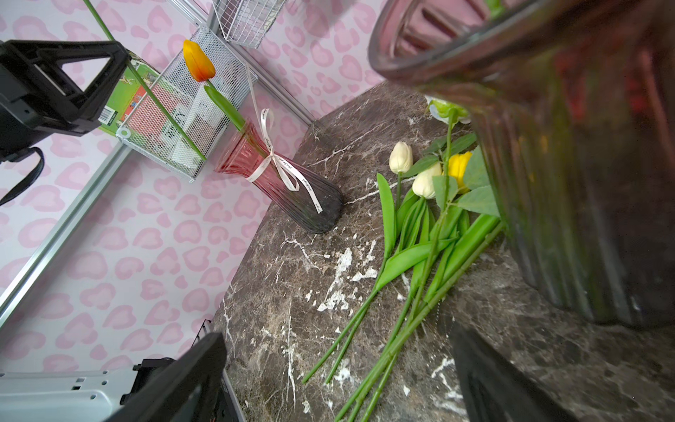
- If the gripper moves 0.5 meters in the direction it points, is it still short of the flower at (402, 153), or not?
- No
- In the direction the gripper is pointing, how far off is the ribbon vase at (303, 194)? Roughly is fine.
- 31 centimeters
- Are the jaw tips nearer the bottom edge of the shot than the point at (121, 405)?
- No
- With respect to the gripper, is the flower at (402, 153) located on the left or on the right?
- Right
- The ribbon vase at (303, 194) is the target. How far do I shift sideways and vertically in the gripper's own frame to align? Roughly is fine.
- 6 centimeters left, 7 centimeters down
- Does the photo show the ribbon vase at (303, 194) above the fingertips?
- Yes
